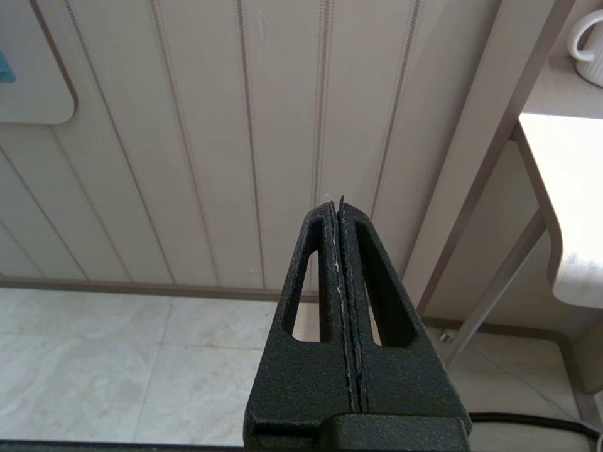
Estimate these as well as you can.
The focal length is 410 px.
Measured in 3D, the distance from the spot at (x=93, y=429) to the spot at (x=141, y=120) is 693 mm.
From the lens, the spot at (x=516, y=78) is about 428 mm away.
A string stretched from the spot at (x=80, y=287) to the spot at (x=500, y=335) would measure 1130 mm.
The spot at (x=80, y=287) sits 1126 mm from the camera.
The spot at (x=586, y=130) lies at roughly 446 mm from the camera.
